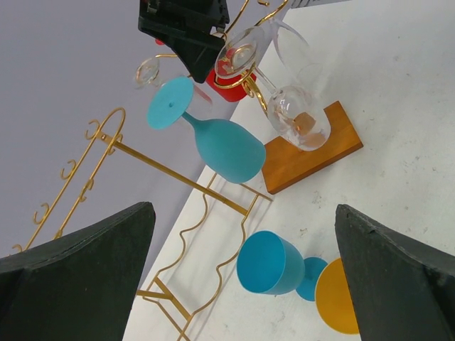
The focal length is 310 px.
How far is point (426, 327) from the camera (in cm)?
6.9
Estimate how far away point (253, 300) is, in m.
0.588
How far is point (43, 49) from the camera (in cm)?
53.1
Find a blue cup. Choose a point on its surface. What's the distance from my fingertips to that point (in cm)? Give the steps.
Where the fingertips would meet: at (243, 209), depth ≈ 14.9 cm
Blue cup: at (265, 257), depth ≈ 47.5 cm
Forward = object depth - fingertip depth = 47.5 - 14.9 = 32.6 cm
Right of the fingertips ≈ 2.3 cm
Down from the fingertips ≈ 11.2 cm
Distance = √(forward² + right² + down²) = √(32.6² + 2.3² + 11.2²) = 34.5 cm
